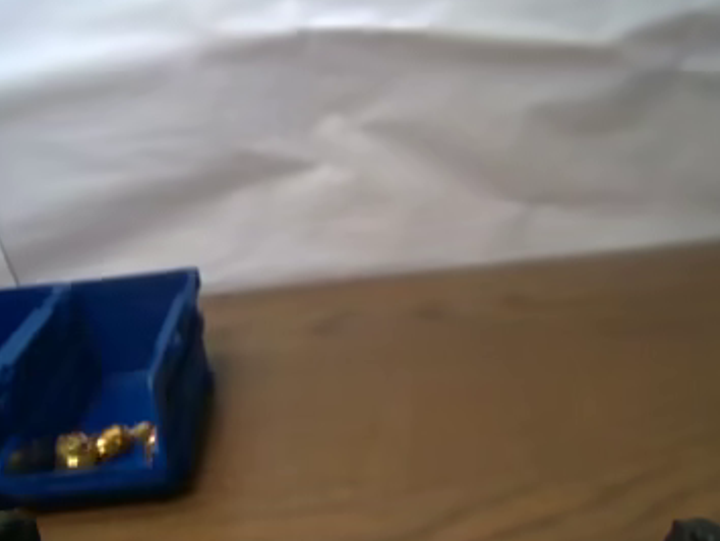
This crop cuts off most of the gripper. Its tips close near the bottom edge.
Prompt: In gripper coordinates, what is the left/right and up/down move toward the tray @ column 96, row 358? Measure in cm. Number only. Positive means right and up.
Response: -20.5, -19.4

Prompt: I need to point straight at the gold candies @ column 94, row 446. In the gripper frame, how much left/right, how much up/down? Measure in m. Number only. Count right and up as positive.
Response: -0.162, -0.184

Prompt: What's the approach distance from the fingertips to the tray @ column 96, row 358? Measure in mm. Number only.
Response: 349

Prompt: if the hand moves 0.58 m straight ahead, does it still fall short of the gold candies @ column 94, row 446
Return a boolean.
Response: false

